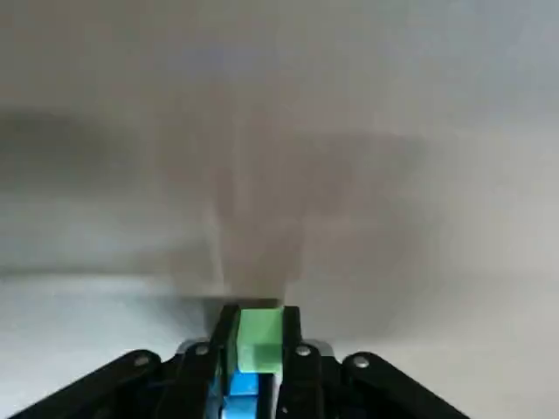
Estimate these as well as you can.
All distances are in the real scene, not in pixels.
The vector from the point at (486, 92) to the point at (113, 249) has a length of 15.8 cm.
The point at (67, 287) and the point at (87, 392) differ in depth, and the closer of them is the point at (87, 392).
A string stretched from the point at (67, 287) to the point at (87, 392) would measure 7.7 cm.
The estimated depth of the point at (444, 18) from the camera is 11.0 cm.
Going straight from the point at (444, 18) to the point at (158, 280) covers 14.9 cm.
The photo places the point at (456, 144) at a depth of 13.0 cm.
